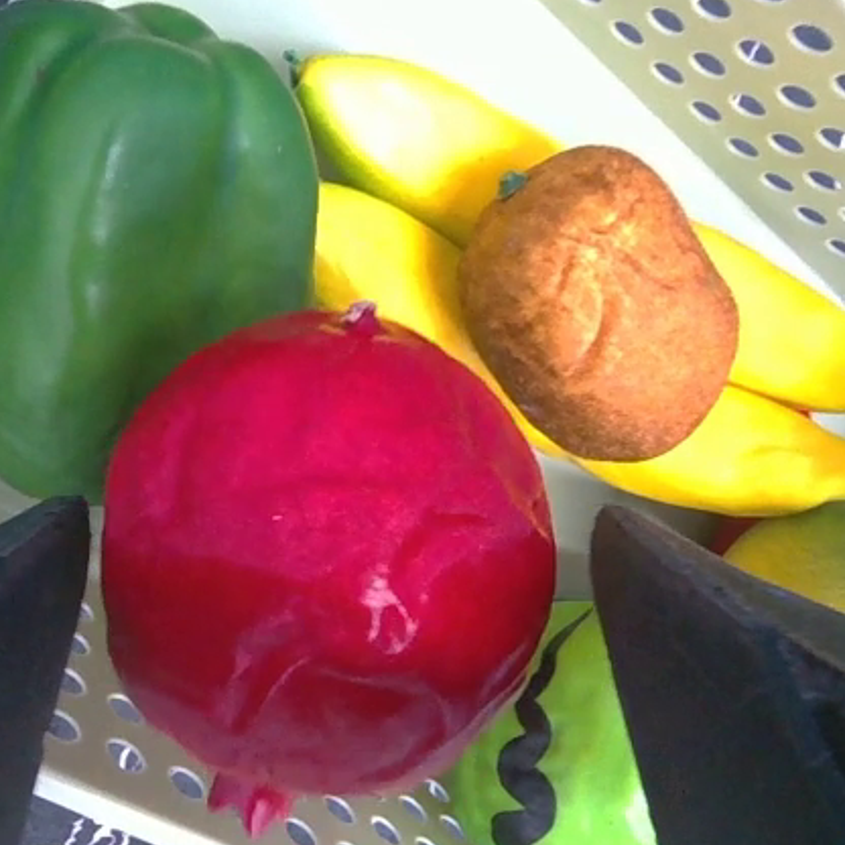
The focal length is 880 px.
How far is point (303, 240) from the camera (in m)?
0.155
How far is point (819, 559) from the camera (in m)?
0.206
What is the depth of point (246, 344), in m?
0.125
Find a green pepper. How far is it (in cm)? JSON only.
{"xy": [110, 214], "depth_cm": 13.1}
